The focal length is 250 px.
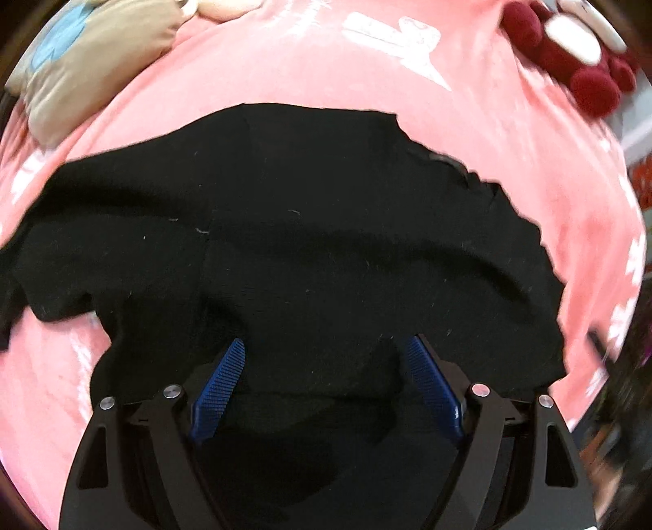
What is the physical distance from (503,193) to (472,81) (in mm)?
382

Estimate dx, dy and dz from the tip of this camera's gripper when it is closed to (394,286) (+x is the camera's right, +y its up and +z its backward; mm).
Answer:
(37, 28, -4)

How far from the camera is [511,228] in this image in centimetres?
18.9

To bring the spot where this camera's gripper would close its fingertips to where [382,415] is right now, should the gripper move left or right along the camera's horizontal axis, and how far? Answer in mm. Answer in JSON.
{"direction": "right", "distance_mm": 28}

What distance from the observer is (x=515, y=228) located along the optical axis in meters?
0.192

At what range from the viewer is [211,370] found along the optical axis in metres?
0.082

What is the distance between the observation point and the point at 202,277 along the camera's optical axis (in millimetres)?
105

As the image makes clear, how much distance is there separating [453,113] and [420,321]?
0.300 m

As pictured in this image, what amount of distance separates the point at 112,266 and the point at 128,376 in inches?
2.09

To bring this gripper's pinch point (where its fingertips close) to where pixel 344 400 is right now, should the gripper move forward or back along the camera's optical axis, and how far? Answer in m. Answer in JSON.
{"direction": "back", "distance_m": 0.021}

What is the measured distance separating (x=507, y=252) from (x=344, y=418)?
0.180 meters

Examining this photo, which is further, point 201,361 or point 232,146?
point 232,146

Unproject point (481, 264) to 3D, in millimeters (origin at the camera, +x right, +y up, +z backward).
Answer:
(110, 7, -158)

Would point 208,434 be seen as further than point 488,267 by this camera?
No

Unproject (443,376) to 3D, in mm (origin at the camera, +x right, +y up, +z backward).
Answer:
(43, -38, -81)

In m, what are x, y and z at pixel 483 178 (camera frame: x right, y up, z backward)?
(0.165, 0.101, -0.219)

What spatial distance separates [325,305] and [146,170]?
124mm

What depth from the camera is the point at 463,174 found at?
18.7 centimetres

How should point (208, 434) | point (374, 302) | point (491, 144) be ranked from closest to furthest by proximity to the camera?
point (208, 434)
point (374, 302)
point (491, 144)

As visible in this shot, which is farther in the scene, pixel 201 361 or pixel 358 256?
pixel 358 256

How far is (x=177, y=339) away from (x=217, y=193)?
0.075 meters

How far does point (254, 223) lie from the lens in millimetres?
120

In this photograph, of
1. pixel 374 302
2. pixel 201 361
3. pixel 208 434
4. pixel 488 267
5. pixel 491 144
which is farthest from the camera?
pixel 491 144

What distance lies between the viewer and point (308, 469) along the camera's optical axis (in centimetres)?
9.2

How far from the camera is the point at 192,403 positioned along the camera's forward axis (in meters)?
0.065

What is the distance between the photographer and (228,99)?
16.0 centimetres

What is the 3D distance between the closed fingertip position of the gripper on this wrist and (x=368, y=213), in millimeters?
74
